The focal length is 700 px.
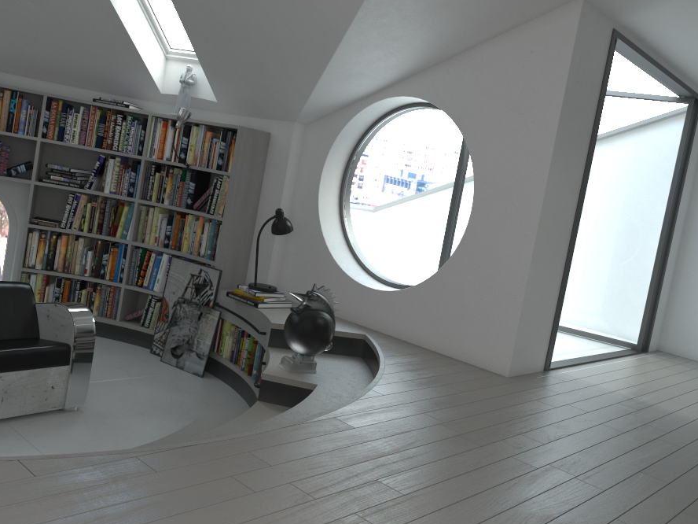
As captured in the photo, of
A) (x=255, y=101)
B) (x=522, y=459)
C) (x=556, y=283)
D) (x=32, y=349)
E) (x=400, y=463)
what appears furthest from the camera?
(x=255, y=101)

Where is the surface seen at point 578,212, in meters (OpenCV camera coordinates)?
(1.60, -0.34, 4.83)

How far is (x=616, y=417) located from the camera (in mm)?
4055

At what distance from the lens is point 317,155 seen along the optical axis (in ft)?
18.9

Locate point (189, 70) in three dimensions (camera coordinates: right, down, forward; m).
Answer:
(-1.39, -1.68, 6.04)

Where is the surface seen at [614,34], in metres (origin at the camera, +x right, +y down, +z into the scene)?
(1.81, -1.55, 4.69)

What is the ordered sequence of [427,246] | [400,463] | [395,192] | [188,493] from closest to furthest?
[188,493], [400,463], [427,246], [395,192]

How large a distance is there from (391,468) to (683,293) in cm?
503

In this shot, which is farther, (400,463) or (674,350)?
(674,350)

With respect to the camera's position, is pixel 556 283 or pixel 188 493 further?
pixel 556 283

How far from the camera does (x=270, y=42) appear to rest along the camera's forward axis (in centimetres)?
491

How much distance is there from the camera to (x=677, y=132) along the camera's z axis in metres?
26.3

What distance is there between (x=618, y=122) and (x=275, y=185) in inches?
1432

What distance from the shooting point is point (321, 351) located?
4.41 meters

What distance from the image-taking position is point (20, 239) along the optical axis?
252 inches

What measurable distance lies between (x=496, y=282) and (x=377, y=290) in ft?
3.30

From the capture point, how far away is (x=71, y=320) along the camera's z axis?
4395 mm

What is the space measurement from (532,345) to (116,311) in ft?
12.1

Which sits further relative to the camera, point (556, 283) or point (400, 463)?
point (556, 283)

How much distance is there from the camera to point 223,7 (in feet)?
15.9

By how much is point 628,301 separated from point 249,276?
78.6 ft

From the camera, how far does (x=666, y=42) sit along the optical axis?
5139 mm

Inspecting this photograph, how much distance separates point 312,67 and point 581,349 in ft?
10.9
